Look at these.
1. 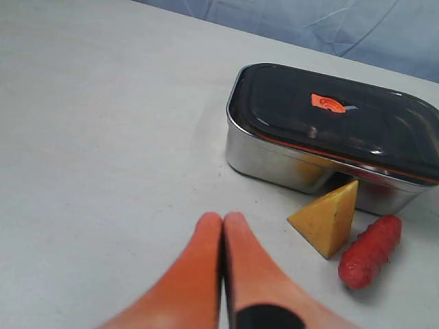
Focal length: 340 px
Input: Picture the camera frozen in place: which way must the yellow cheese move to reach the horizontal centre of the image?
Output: left
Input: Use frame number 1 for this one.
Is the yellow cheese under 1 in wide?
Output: No
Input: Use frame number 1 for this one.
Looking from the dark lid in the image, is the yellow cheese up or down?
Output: down
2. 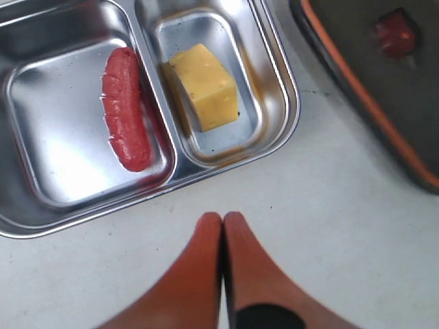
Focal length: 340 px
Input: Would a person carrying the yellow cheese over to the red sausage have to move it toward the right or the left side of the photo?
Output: left
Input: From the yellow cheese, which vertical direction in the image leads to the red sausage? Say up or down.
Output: down
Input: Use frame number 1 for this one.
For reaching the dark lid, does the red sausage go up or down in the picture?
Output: up
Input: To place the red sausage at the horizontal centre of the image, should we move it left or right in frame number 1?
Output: left
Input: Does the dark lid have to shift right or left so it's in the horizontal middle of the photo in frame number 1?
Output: left
